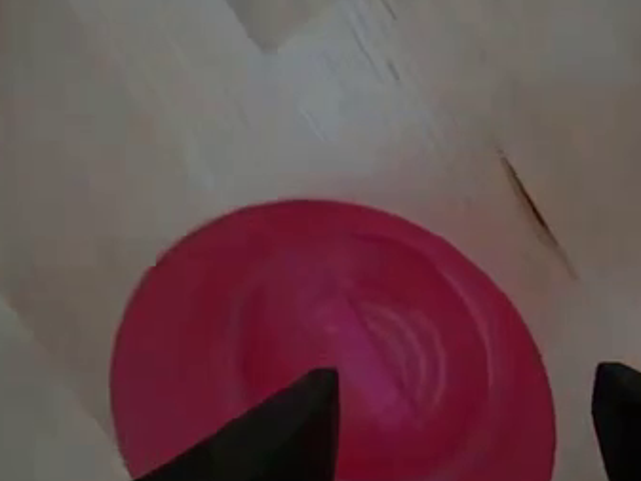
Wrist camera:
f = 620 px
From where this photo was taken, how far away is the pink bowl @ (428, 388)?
The camera is 18.3 cm from the pink bowl @ (428, 388).
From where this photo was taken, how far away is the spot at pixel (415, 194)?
The camera is 18.2 cm from the spot at pixel (415, 194).
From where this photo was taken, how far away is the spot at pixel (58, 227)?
The camera is 21.8 cm from the spot at pixel (58, 227).
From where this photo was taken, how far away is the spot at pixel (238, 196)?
The camera is 19.8 cm from the spot at pixel (238, 196).
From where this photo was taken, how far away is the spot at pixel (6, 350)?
The camera is 23.3 cm from the spot at pixel (6, 350).
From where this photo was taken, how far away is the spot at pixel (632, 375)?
The camera is 8.7 cm from the spot at pixel (632, 375).
